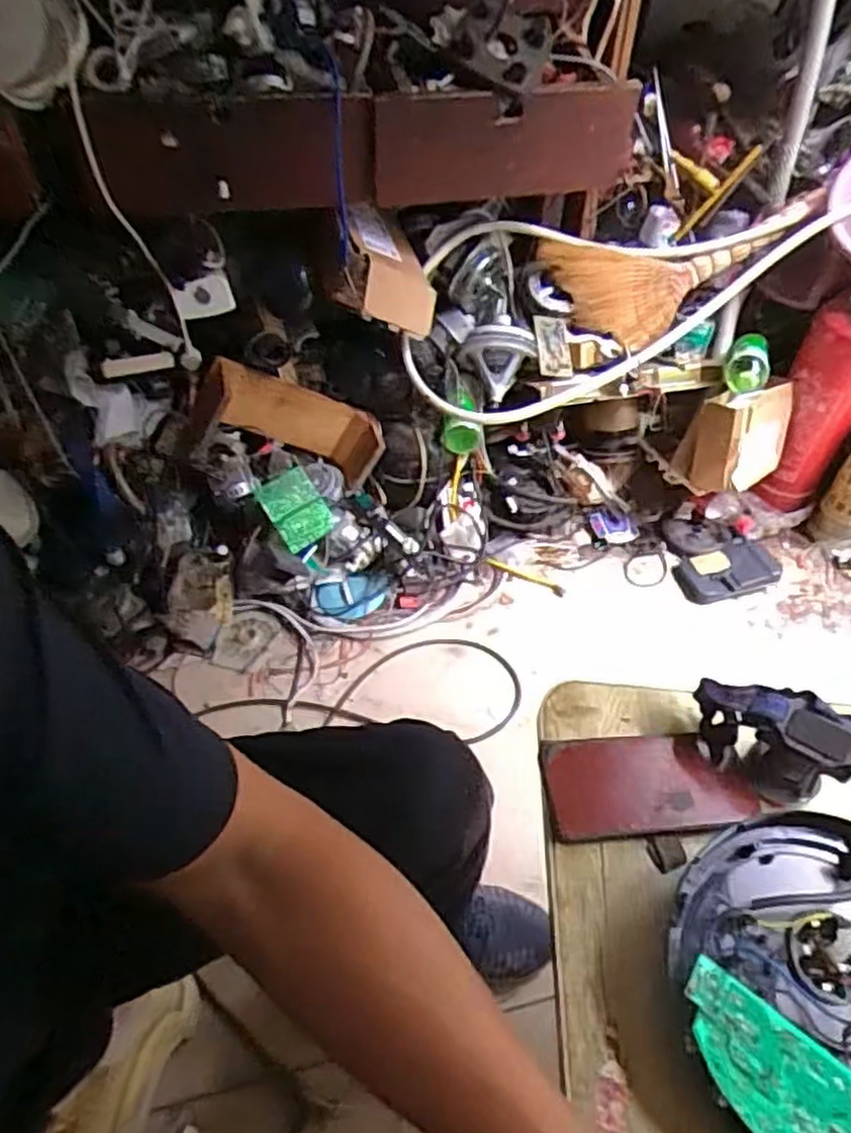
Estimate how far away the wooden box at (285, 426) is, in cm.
124.4
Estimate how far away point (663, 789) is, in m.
0.583
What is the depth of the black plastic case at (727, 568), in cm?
136.5
